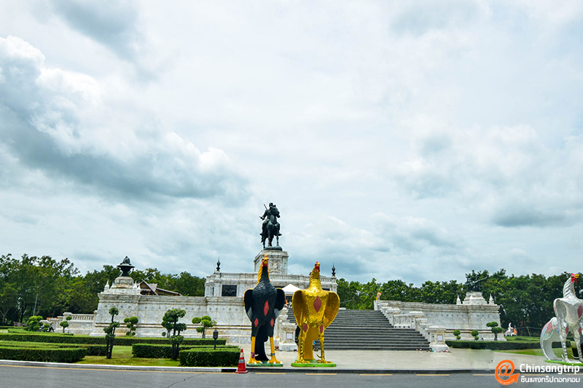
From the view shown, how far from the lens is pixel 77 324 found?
34188mm

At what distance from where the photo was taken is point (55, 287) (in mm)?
56750

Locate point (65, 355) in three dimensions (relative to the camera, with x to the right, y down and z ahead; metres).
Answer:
(-9.64, 6.89, 16.11)

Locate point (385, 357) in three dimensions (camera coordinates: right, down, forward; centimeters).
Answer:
(547, 958, 2209)

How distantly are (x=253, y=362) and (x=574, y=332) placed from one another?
15903mm

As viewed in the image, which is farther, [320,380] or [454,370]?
[454,370]

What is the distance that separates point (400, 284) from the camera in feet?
200

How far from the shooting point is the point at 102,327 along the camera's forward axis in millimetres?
33625

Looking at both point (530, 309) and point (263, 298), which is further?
point (530, 309)

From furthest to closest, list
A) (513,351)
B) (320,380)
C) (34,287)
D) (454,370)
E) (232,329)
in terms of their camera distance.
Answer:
1. (34,287)
2. (232,329)
3. (513,351)
4. (454,370)
5. (320,380)

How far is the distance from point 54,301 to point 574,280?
209 ft

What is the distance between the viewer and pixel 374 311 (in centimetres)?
3697

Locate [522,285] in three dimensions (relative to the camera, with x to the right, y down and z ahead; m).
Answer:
(40.67, 16.14, 66.44)

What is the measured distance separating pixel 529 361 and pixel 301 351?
523 inches

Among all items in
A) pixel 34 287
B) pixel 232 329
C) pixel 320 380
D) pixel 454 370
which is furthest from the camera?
pixel 34 287

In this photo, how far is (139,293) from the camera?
35.9 m

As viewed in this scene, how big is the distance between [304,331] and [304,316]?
63cm

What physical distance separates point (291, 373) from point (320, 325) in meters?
2.48

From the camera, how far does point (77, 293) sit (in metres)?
57.3

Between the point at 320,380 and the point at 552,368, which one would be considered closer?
the point at 320,380

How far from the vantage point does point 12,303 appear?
54656mm

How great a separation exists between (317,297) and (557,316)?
1307cm

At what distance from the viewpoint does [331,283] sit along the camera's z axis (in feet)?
151
